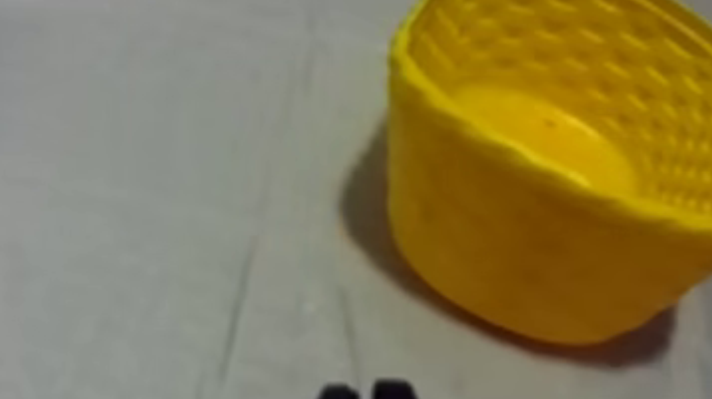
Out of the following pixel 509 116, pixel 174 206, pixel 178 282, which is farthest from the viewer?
pixel 509 116

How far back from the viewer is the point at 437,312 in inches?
13.73

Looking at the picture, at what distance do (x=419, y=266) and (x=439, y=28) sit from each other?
129 mm

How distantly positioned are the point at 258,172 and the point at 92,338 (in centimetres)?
12.5

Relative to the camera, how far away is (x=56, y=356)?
0.923 ft

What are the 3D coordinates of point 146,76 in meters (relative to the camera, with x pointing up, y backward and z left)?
(0.067, -0.410, 0.115)

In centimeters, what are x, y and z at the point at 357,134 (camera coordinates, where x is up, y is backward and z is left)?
(3.5, -42.2, -0.1)

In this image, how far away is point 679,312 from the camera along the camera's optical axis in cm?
38.9

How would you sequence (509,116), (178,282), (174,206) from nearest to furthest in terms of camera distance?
(178,282) < (174,206) < (509,116)

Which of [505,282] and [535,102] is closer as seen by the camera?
[505,282]

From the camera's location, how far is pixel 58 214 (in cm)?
33.0

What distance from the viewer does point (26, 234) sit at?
1.042ft

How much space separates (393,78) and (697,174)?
0.195m

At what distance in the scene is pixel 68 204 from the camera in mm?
336

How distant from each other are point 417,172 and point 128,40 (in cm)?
21.2

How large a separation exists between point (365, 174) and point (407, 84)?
0.112 meters

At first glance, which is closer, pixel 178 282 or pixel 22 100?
pixel 178 282

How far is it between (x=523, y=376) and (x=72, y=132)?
245mm

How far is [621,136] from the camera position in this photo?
462mm

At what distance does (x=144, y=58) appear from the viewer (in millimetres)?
421

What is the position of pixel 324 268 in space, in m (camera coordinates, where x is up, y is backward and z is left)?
(-0.031, -0.349, 0.014)

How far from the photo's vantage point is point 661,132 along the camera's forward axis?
44.0 cm

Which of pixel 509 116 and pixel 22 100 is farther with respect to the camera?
pixel 509 116
